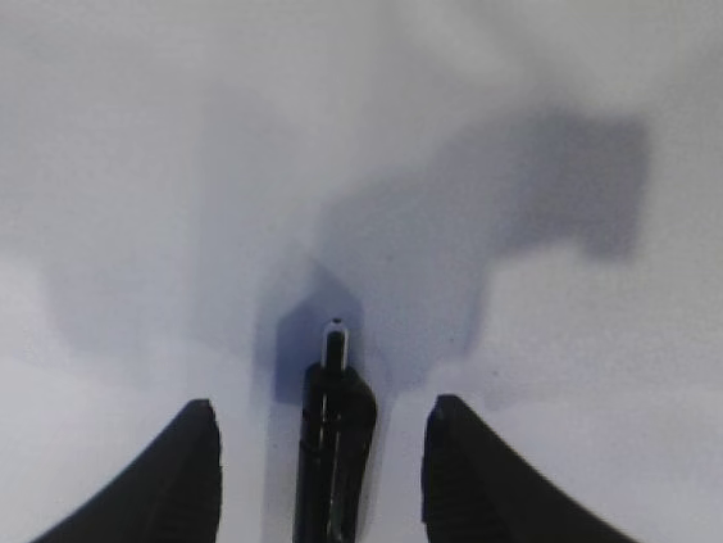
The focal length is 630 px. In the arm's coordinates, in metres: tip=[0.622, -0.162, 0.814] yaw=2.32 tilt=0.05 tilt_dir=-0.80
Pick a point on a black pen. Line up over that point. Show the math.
Black pen: pixel (333, 476)
Spot straight below the gripper: (318, 394)
Error right in the image ~ 0.003 m
Error up in the image ~ -0.018 m
Image right, in the arm's axes = (cos(yaw), sin(yaw)) = (cos(2.32), sin(2.32)) = (-0.681, 0.732)
Image up, in the arm's axes = (-sin(yaw), cos(yaw)) = (-0.732, -0.681)
Move = error right * image right + error up * image up = 0.003 * (-0.681, 0.732) + (-0.018) * (-0.732, -0.681) = (0.011, 0.014) m
New position = tip + move = (0.622, -0.162) + (0.011, 0.014) = (0.633, -0.148) m
Distance to move = sqrt(0.011**2 + 0.014**2) = 0.018 m
Already lined up (within 0.02 m)? 0.018 < 0.02, so yes
